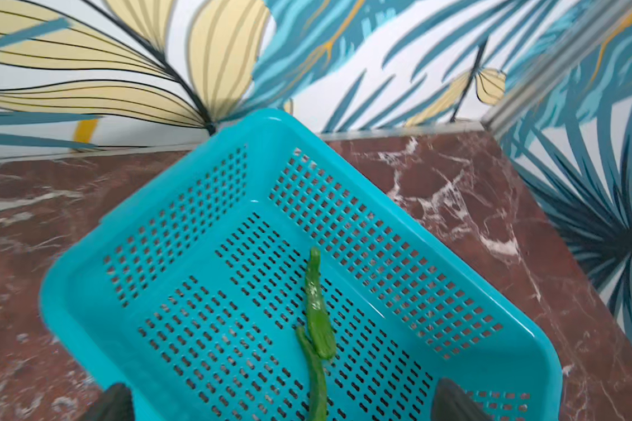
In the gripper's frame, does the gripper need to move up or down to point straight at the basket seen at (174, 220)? down
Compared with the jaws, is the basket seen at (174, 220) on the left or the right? left
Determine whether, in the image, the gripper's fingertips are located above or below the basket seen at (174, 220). below
